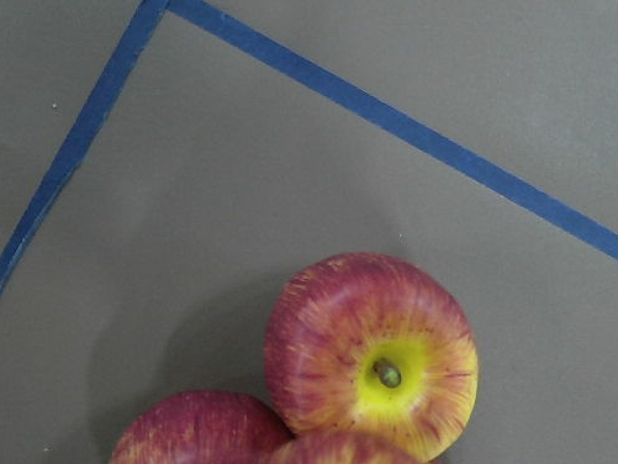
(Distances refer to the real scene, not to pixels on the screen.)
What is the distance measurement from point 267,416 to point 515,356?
114 millimetres

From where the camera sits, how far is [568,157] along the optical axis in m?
0.245

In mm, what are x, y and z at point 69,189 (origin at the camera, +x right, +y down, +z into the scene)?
(-92, -16, 220)

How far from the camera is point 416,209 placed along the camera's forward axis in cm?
23.7

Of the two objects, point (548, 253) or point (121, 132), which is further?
point (548, 253)

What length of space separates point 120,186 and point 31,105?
46 mm

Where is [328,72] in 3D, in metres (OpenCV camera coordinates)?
(0.008, -0.065, 0.231)

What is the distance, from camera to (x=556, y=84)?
24.4cm

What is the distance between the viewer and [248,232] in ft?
0.750

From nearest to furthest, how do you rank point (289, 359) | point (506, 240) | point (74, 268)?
point (289, 359) < point (74, 268) < point (506, 240)

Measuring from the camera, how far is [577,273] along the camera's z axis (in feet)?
0.812

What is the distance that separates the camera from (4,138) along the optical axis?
21.8cm

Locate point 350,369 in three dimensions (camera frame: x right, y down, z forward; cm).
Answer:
(1.3, 4.3, 17.8)

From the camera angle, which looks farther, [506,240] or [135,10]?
[506,240]

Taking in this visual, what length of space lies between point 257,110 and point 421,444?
0.448ft

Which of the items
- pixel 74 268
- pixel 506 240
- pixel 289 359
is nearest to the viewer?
pixel 289 359

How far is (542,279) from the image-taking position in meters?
0.245

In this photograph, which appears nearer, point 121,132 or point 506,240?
point 121,132

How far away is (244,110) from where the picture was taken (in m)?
0.227

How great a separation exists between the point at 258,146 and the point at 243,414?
102 mm

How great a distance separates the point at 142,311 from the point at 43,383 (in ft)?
0.151

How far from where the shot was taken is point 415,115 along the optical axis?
0.237 m

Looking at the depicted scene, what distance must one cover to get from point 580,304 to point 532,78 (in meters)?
0.099
